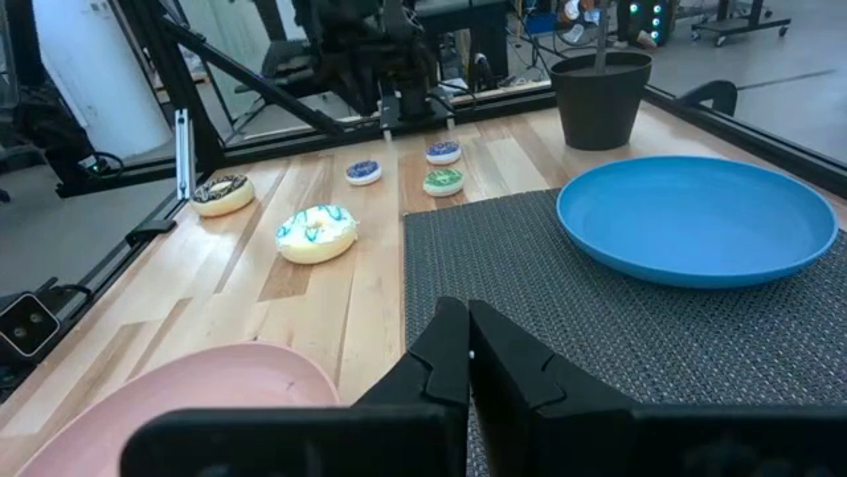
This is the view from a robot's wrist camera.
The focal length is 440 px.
Query: Seen from the wrist camera, if a straight sideways move brings the gripper against the cream donut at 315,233, which side of the cream donut, left or right, gets touched?
Result: right
Query: If this photo were printed and then turned round through a half circle, which side would the pink plate at 248,375 be on, right or left?
Result: right
Query: Should a hand pushing the cream donut toward the gripper rest on its left side, camera's view?
Result: yes
Query: Which border of the frame, left or right, lies furthest from the pink plate at 248,375?
Result: right
